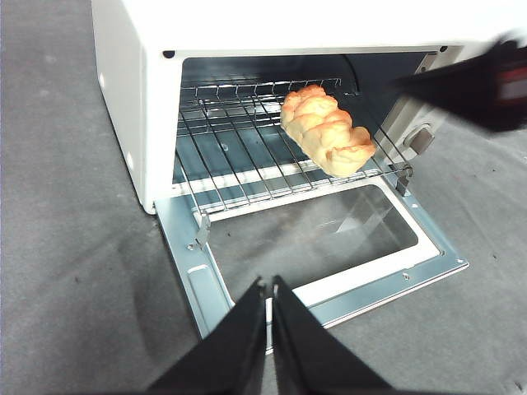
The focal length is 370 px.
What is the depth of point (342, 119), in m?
0.370
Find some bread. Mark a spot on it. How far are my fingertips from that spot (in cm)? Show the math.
Where the fingertips would meet: at (269, 273), depth ≈ 13.3 cm
Bread: at (339, 147), depth ≈ 35.6 cm
Forward = object depth - fingertip depth = 35.6 - 13.3 = 22.3 cm
Right of the fingertips ≈ 6.7 cm
Down from the fingertips ≈ -7.5 cm
Total distance = sqrt(forward^2 + right^2 + down^2) = sqrt(22.3^2 + 6.7^2 + (-7.5)^2) = 24.5 cm
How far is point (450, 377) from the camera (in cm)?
36.0
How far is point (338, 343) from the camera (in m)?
0.079
